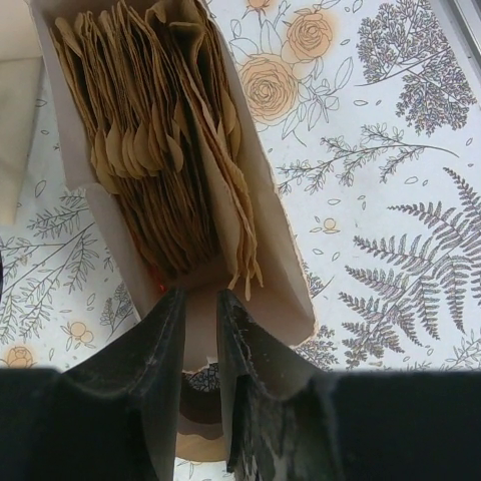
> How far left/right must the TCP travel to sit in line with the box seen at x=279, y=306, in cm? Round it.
Approximately 3 centimetres to the right.
